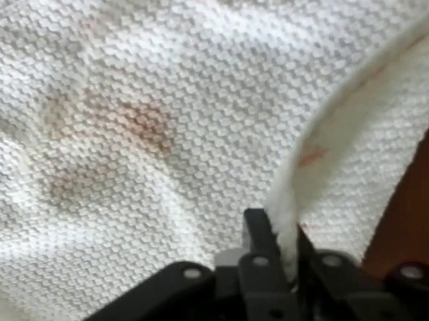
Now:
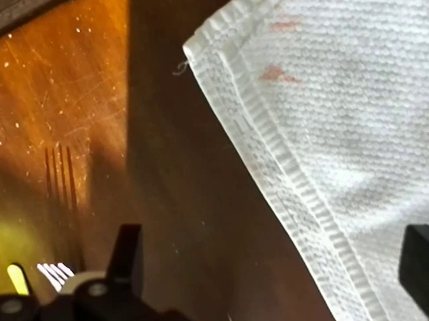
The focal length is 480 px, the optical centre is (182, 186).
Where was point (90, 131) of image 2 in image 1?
out of view
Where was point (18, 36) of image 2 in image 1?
out of view
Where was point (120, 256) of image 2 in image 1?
on the gripper
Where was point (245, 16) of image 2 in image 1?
out of view
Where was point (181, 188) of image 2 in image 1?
out of view
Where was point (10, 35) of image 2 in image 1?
out of view
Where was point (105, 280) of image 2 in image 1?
on the gripper
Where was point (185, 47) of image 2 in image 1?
out of view
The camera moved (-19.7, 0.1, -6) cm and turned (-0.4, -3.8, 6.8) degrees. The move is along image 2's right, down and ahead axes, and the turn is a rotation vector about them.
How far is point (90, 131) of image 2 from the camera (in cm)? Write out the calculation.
Match in image 1: out of view, so can't triangulate
Depth by eye ≈ 33.5 cm
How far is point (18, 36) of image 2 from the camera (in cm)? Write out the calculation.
Match in image 1: out of view, so can't triangulate
Depth by eye ≈ 32.0 cm
